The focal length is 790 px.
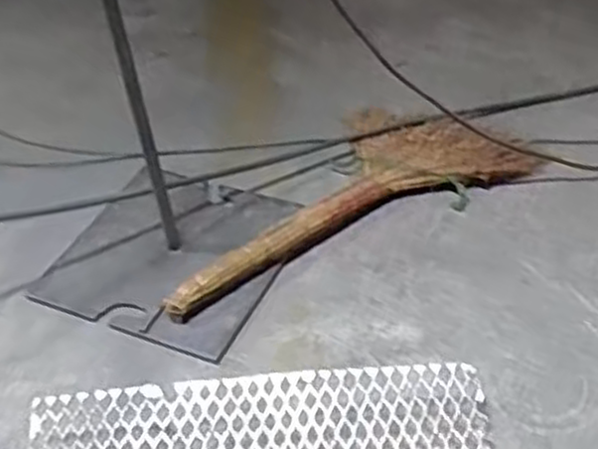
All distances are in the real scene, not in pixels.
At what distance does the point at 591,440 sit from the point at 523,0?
3.843ft

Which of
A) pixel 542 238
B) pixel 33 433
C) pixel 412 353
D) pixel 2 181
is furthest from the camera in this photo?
pixel 2 181

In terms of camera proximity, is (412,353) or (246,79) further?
(246,79)

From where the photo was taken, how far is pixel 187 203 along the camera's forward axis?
1317 mm

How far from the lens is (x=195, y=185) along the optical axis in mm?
1336

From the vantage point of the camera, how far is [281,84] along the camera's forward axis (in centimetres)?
159.5

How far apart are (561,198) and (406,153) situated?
0.870 feet

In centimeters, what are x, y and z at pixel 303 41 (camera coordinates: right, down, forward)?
(0.9, -37.1, 159.4)

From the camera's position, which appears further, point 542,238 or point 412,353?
point 542,238

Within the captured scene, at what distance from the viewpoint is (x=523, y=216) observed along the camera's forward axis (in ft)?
4.172

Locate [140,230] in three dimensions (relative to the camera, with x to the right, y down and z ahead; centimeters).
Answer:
(-25.7, 1.0, 129.0)

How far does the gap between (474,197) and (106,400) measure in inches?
26.30

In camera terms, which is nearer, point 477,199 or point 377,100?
point 477,199

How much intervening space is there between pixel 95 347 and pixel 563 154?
2.730 feet

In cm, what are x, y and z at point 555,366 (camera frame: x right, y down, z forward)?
(34.5, 19.0, 106.9)

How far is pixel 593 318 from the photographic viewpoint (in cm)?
111.2

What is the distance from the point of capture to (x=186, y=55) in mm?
1760

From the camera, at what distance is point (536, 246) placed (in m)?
1.221

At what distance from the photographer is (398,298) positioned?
1.174 meters

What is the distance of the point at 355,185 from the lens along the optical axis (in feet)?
4.229

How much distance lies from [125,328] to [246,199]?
1.050 ft

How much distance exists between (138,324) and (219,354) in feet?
0.446

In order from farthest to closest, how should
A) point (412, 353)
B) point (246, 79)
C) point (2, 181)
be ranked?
point (246, 79), point (2, 181), point (412, 353)
